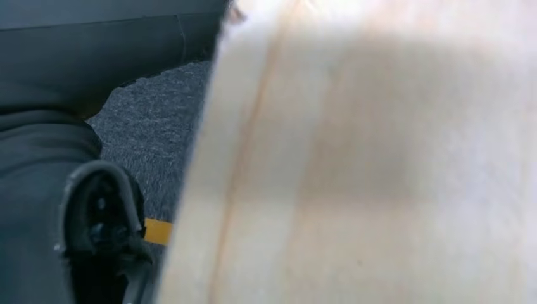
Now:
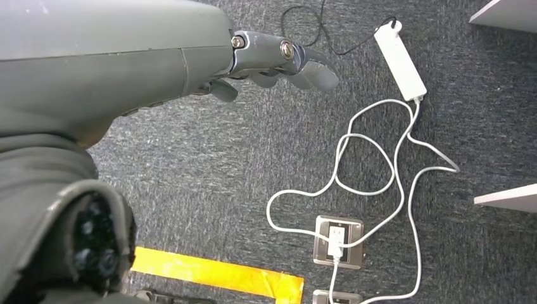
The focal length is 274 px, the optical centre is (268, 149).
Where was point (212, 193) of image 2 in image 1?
[153, 156]
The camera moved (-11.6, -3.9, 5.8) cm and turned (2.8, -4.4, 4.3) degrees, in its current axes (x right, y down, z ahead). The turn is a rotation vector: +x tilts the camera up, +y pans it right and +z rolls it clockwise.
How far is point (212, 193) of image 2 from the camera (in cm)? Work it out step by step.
Same point in image 1: (153, 156)
Lens distortion: small
Corrected for the turn = (153, 156) rotated by (-2.8, 4.4, -4.3) degrees = (178, 177)
Shift in x = 178 - 212 = -34 px
Pixels from centre = 178 - 268 = -90 px
Depth = (focal length * move right - pixels from centre * move ahead) / shift = (274 * (-11.6) - (-90) * 5.8) / (-34) = (-3178.4 - (-522)) / (-34) = -2656.4 / (-34) = 78.1 cm
